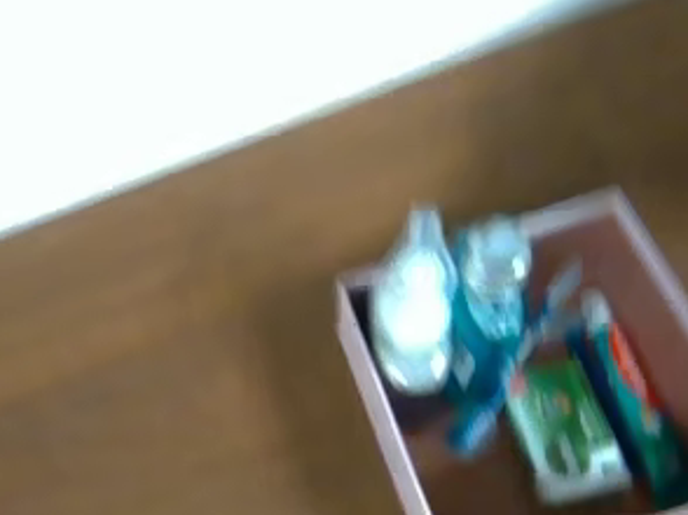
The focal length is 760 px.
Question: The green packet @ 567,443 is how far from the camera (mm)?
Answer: Looks like 495mm.

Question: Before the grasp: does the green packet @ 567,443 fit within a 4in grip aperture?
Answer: Yes

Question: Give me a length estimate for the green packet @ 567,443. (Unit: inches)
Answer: My estimate is 3.5in.

